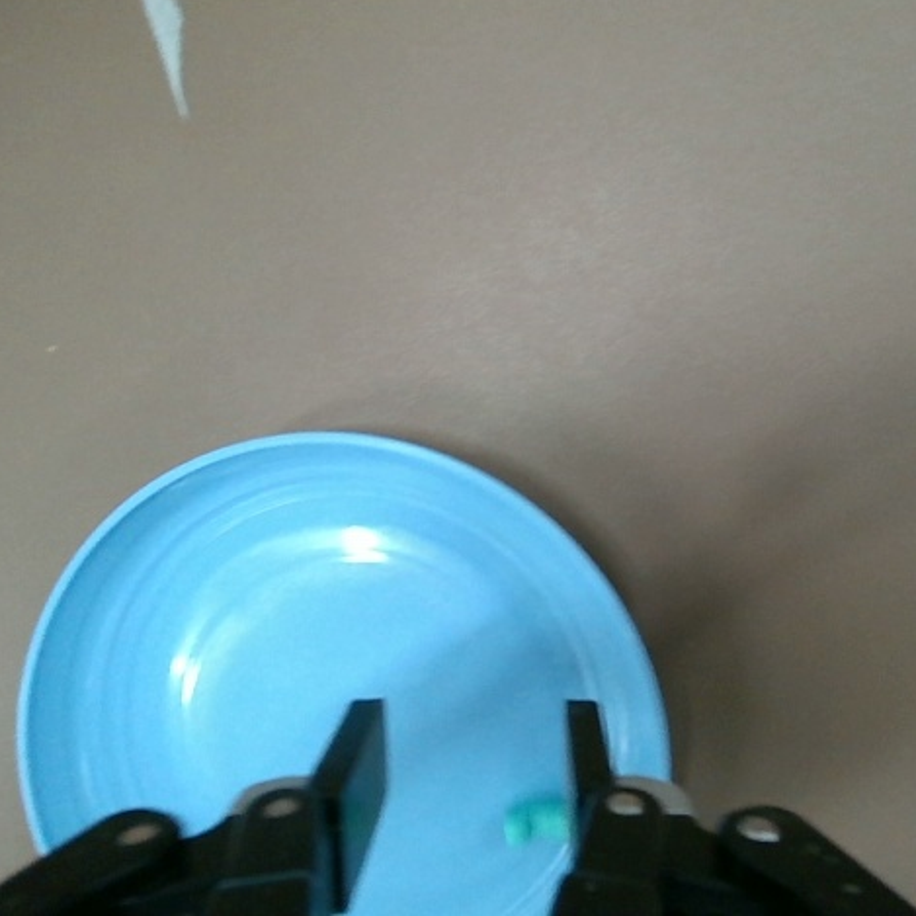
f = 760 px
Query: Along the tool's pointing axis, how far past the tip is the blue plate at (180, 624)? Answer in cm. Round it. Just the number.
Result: 8
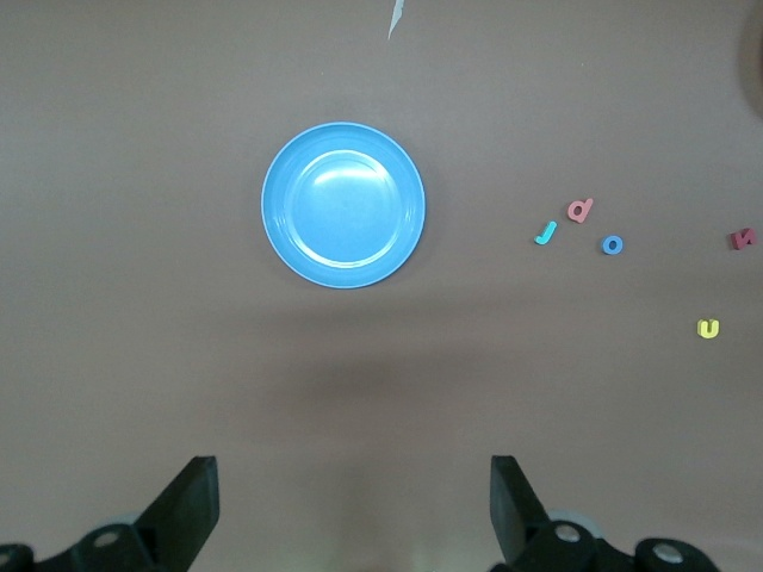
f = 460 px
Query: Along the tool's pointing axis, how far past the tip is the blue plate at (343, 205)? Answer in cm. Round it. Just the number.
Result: 42
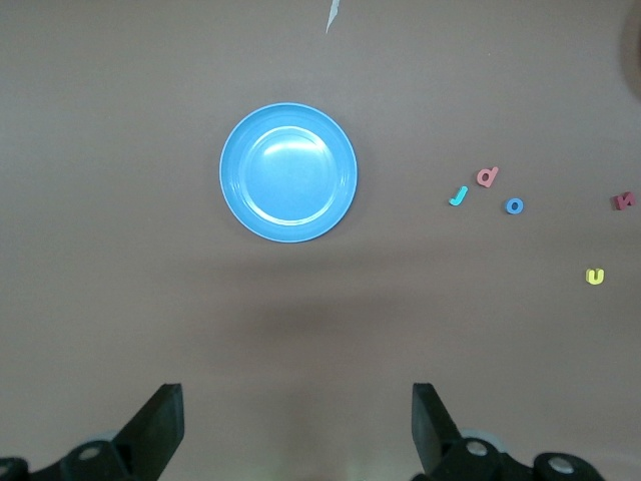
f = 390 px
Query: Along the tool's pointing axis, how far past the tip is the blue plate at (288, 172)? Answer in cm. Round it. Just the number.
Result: 42
